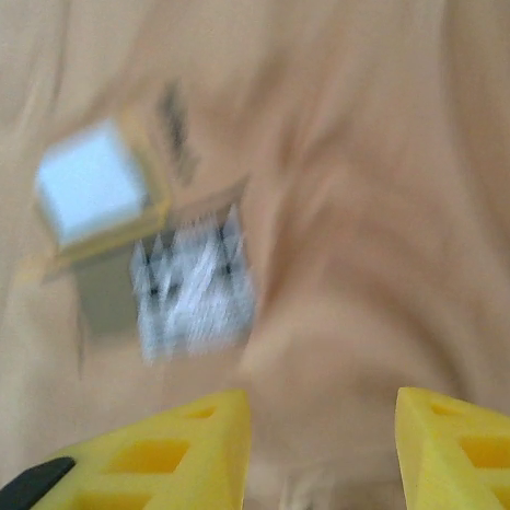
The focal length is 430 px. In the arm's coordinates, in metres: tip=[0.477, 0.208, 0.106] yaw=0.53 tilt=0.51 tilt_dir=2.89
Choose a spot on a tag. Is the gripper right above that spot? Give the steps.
Tag: at (89, 182)
Spot straight below the gripper: (403, 310)
Gap right in the image ~ -0.174 m
Gap up in the image ~ 0.059 m
Image right, in the arm's axes = (cos(yaw), sin(yaw)) = (cos(0.53), sin(0.53)) = (0.863, 0.506)
Image up, in the arm's axes = (-sin(yaw), cos(yaw)) = (-0.506, 0.863)
Move = gap right * image right + gap up * image up = -0.174 * (0.863, 0.506) + 0.059 * (-0.506, 0.863) = (-0.180, -0.037) m
New position = tip + move = (0.477, 0.208) + (-0.180, -0.037) = (0.297, 0.171) m
Length of the move = sqrt((-0.180)**2 + (-0.037)**2) = 0.184 m
Lined up (within 0.02 m)? 0.184 >= 0.02, so no
